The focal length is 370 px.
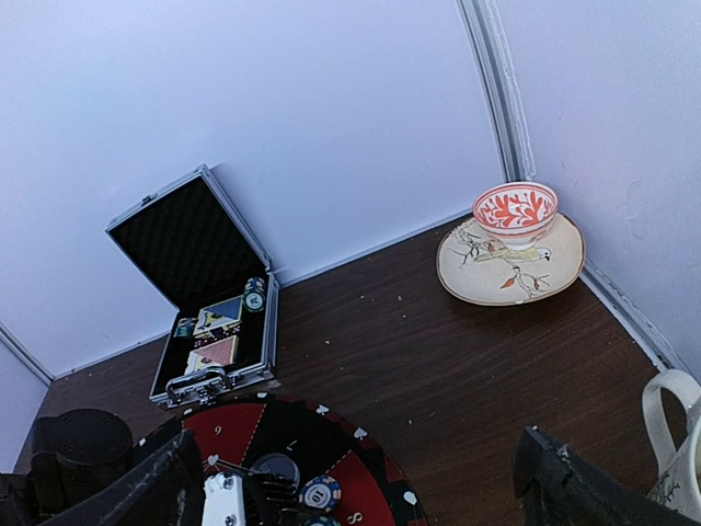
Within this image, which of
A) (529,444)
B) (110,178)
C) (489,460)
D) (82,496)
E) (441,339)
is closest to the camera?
(529,444)

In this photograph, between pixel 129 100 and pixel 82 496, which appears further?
pixel 129 100

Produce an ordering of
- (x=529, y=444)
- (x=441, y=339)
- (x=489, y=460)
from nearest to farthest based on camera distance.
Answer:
(x=529, y=444)
(x=489, y=460)
(x=441, y=339)

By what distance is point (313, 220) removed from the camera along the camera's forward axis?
0.599 meters

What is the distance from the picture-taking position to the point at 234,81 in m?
0.468

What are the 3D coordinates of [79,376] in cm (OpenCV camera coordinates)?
(-63.3, 26.6, 66.0)

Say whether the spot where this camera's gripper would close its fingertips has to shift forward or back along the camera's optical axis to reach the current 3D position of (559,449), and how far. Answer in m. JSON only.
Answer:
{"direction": "back", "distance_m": 0.019}

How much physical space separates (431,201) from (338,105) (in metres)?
0.217

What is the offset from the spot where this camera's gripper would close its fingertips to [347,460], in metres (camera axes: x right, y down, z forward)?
(-0.010, 0.143, 0.239)

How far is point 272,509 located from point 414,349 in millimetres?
277

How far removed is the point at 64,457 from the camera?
0.140m

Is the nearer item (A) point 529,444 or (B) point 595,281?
(A) point 529,444

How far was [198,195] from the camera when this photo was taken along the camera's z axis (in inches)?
19.82

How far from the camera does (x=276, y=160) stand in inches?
21.23

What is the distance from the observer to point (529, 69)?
1.348 feet

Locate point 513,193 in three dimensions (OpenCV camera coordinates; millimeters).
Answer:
(222, -94, 487)

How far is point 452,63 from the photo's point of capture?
1.594 feet

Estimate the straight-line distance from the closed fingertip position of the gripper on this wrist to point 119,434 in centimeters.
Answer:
18.0

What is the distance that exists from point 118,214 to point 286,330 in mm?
354

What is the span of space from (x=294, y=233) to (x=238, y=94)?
241 millimetres

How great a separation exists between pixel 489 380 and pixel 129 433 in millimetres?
321

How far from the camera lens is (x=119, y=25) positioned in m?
0.389

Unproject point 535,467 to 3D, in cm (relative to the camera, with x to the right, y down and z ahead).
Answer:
(4.8, 5.5, 8.0)

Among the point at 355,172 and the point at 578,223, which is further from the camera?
the point at 355,172

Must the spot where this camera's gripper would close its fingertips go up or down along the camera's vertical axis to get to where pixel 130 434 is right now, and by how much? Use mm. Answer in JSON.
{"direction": "down", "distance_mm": 54}

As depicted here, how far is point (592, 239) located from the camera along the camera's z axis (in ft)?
1.442

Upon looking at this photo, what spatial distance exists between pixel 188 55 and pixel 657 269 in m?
0.653
